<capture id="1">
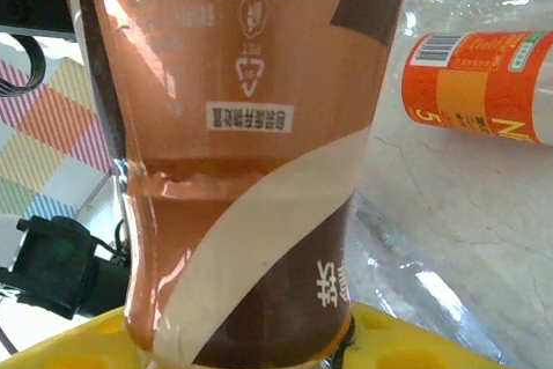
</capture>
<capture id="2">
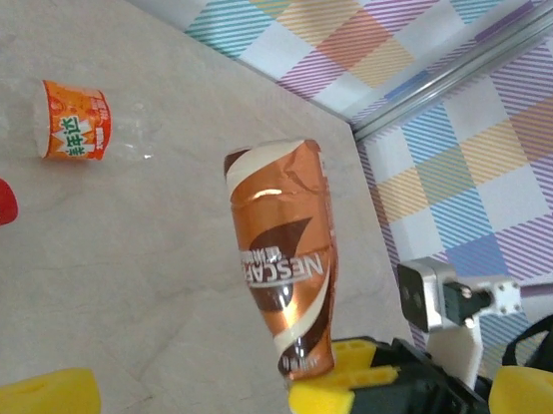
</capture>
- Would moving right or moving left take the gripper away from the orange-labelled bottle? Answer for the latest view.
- Right
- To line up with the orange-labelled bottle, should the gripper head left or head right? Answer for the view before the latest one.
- Right
